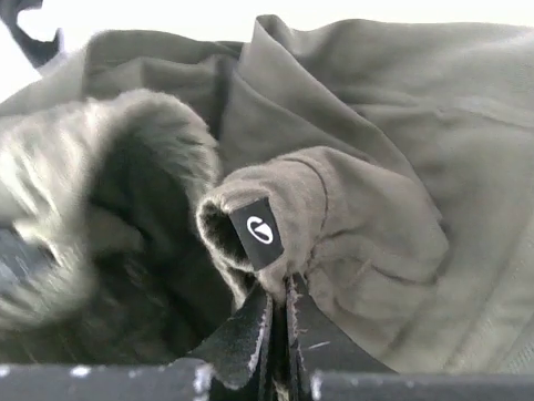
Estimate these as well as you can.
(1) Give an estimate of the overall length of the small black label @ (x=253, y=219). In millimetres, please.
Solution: It's 20 millimetres long.
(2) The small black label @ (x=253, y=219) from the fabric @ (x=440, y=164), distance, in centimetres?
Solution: 11.2 centimetres
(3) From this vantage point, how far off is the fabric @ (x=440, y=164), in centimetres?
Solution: It's about 20.4 centimetres away.
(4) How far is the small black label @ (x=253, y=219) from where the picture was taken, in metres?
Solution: Maybe 0.137 metres.
